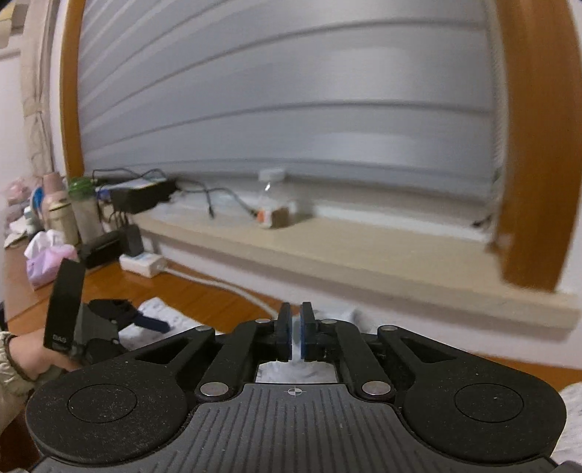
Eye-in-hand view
> What's the z-distance of the spot at (218, 328) from the camera (centimeters)?
38.2 cm.
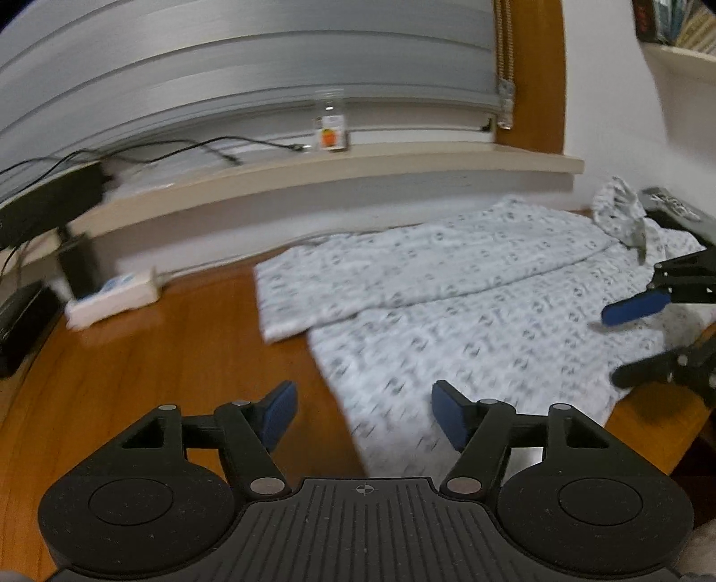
> What's the z-distance of the spot at (298, 457) from the camera (centimeters)?
17.4 cm.
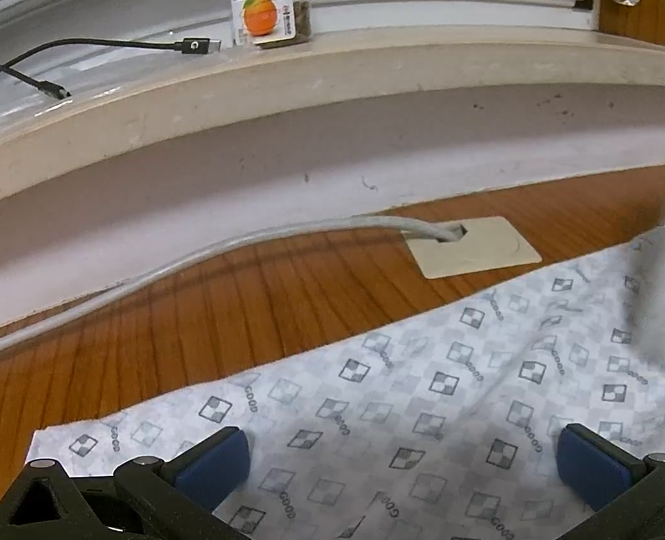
> What's the z-distance of the spot at (581, 140) from the camera (centimeters)?
32.4 cm.
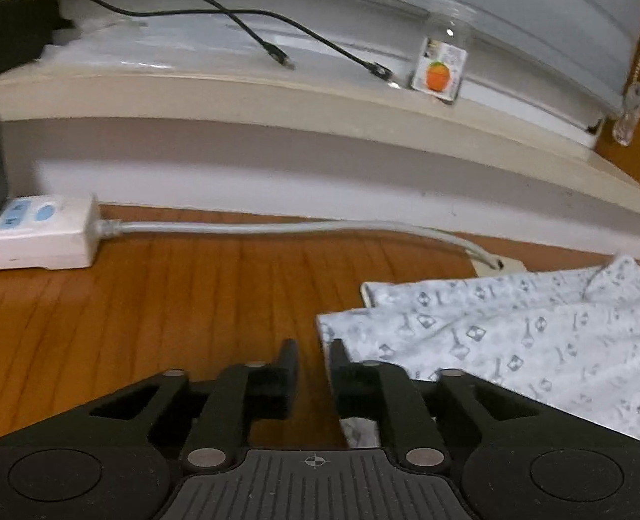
> What's the z-distance of the wooden floor @ (134, 316) from the camera (centimeters)?
18.5 cm.
